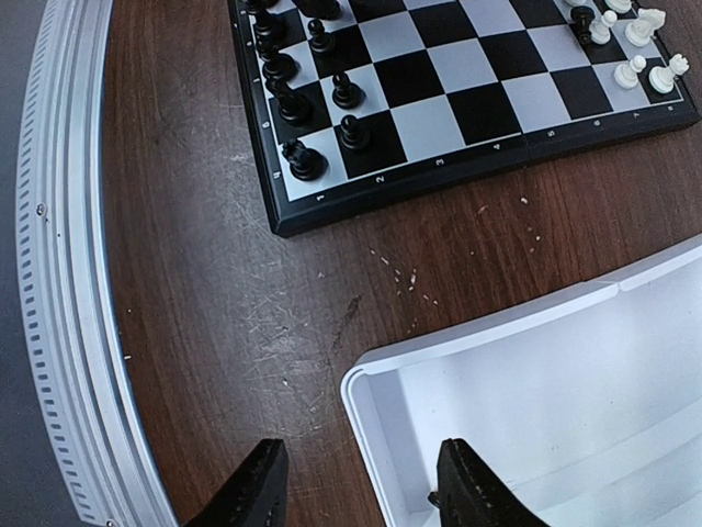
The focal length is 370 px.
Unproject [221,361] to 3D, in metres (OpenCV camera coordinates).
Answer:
(-0.081, 0.061, 0.208)

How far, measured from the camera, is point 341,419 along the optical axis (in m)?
0.196

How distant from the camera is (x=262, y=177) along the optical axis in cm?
19.5

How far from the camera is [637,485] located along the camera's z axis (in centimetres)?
16.0

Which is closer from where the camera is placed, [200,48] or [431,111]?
[431,111]

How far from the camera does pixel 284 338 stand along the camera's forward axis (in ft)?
0.667

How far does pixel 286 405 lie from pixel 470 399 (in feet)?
0.336

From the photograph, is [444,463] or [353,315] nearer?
[444,463]

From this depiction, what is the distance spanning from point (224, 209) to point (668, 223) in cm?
27.5

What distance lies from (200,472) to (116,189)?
20.7cm

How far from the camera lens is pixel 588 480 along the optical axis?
0.546 ft

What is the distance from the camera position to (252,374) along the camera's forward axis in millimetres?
205

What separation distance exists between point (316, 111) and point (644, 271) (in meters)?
0.186

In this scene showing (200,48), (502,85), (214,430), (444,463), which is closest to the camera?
(444,463)

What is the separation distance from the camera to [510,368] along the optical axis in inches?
7.10

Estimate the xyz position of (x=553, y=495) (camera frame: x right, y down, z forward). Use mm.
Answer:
(117, 139, 169)

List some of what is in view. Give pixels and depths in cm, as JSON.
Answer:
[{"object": "white tray", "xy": [494, 351], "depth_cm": 18.3}]

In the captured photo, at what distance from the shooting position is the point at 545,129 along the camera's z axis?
0.173 m
